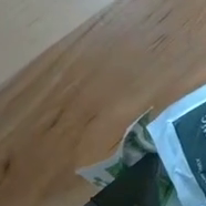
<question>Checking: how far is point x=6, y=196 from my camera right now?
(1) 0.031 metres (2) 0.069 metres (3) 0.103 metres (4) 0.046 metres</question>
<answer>3</answer>
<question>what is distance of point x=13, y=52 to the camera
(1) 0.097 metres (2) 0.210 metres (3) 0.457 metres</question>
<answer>1</answer>
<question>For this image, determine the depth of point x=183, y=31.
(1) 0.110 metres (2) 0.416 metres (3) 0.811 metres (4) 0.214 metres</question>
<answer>1</answer>
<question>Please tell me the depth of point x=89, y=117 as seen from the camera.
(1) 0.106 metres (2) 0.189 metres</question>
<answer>1</answer>
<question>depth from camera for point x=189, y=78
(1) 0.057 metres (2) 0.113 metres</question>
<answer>2</answer>
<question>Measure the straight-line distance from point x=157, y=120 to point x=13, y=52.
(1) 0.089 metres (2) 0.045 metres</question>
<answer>2</answer>
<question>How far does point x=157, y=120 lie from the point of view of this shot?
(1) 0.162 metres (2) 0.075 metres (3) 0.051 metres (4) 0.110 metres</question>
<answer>4</answer>
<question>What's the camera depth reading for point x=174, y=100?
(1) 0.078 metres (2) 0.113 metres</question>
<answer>2</answer>
